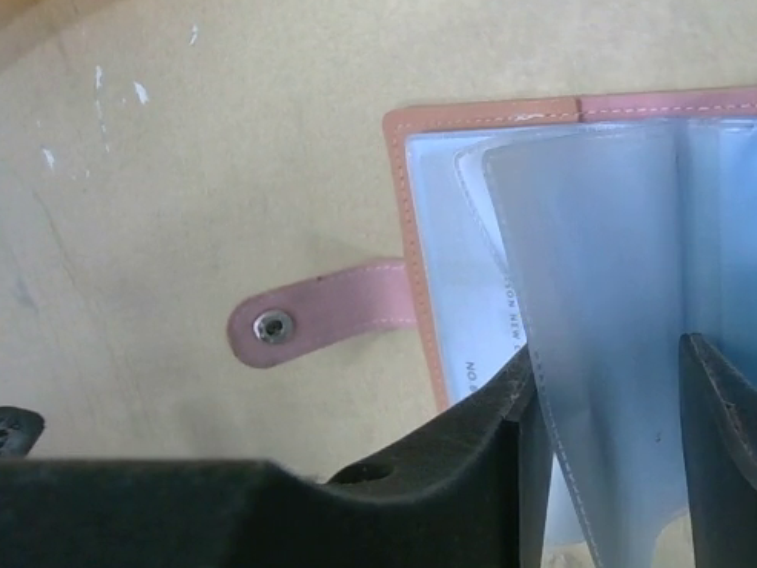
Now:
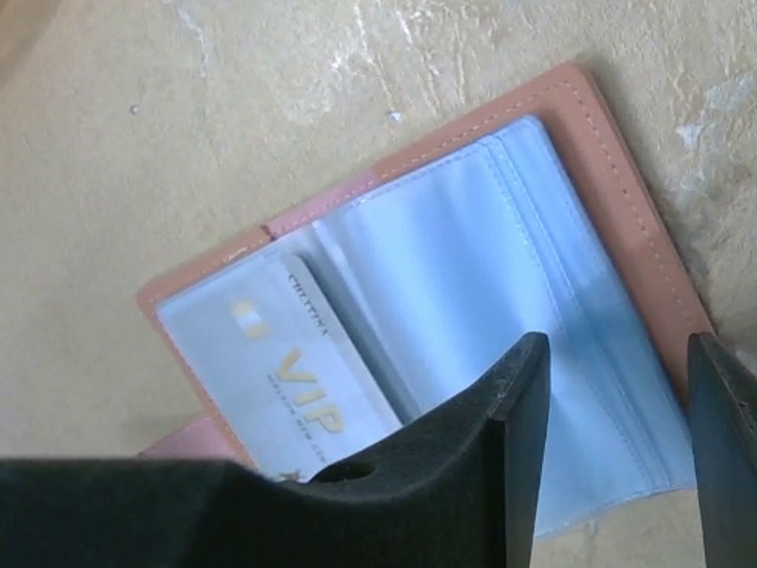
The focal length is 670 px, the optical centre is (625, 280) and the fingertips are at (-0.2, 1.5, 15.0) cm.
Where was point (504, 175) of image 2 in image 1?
out of view
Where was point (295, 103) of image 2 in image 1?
out of view
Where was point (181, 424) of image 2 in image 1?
[373, 261]
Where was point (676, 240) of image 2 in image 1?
out of view
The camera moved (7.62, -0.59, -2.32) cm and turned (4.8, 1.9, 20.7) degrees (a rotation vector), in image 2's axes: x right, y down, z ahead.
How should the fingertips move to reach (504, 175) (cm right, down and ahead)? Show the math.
Match in image 1: out of view, so can't triangulate
Estimated depth ~ 14.7 cm
Right of the camera = (x - centre x) * depth / focal length = (504 - 625) * 14.7 / 670 = -2.7 cm
Down from the camera = (y - centre y) * depth / focal length = (175 - 280) * 14.7 / 670 = -2.3 cm
From the fingertips = (right, down, depth) - fingertips = (-2.7, -2.3, 14.7) - (-0.2, 1.5, 15.0) = (-2.5, -3.8, -0.3) cm
Would the fingertips close on that exact spot? no
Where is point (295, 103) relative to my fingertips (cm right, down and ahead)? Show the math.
Match in image 1: out of view, so can't triangulate
Estimated depth ~ 16.3 cm
Right of the camera = (x - centre x) * depth / focal length = (295 - 625) * 16.3 / 670 = -8.0 cm
Down from the camera = (y - centre y) * depth / focal length = (103 - 280) * 16.3 / 670 = -4.3 cm
From the fingertips = (right, down, depth) - fingertips = (-8.0, -4.3, 16.3) - (-0.2, 1.5, 15.0) = (-7.8, -5.8, 1.3) cm
Would the fingertips close on that exact spot? no
